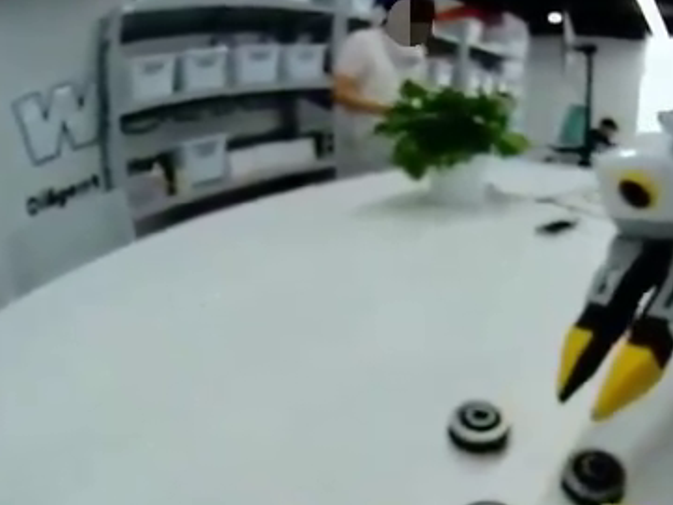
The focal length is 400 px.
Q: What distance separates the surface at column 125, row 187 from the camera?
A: Roughly 2.162 m.
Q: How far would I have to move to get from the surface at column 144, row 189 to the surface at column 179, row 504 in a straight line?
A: Just about 2.315 m.
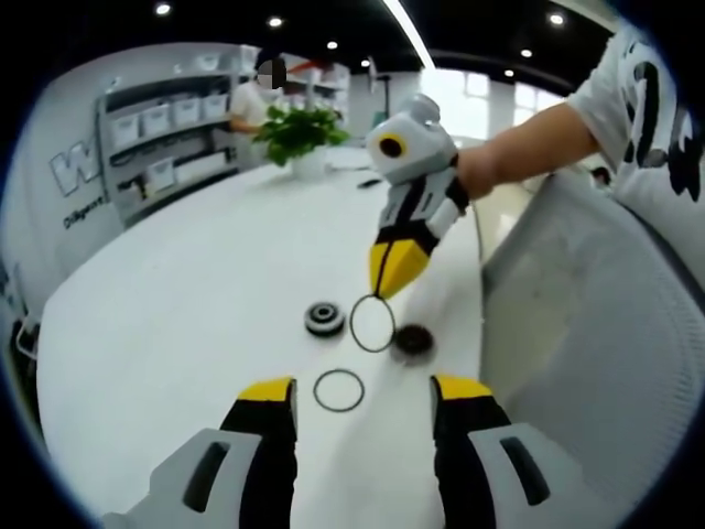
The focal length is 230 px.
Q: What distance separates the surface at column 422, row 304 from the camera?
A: Roughly 0.275 m.
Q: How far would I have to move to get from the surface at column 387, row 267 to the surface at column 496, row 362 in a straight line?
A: Just about 0.185 m.
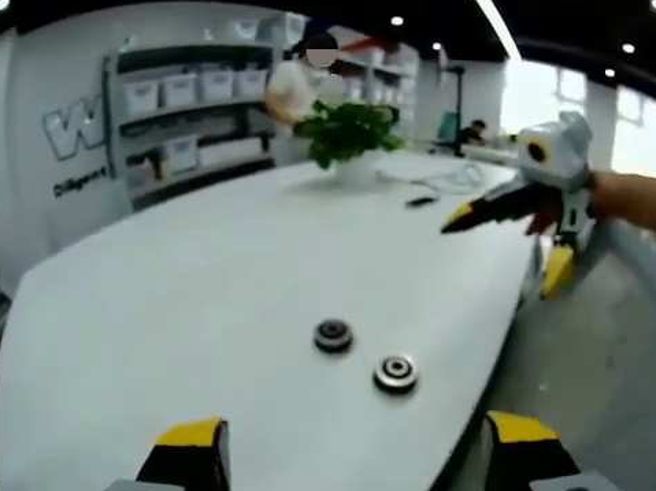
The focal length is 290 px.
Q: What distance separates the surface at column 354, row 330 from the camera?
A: Roughly 0.333 m.
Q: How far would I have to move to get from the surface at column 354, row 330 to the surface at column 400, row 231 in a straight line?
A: Just about 0.326 m.
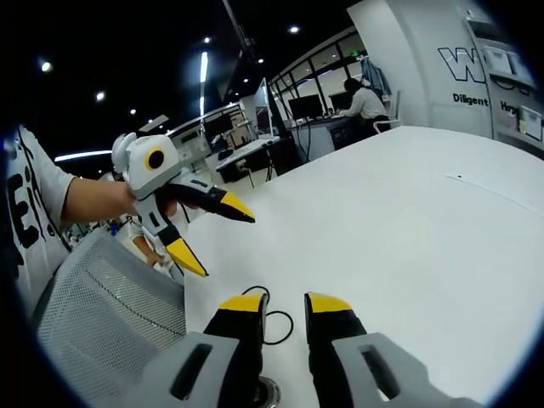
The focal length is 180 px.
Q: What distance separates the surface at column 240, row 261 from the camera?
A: Roughly 0.289 m.
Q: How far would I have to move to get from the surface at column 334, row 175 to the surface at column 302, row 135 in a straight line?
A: Just about 1.994 m.
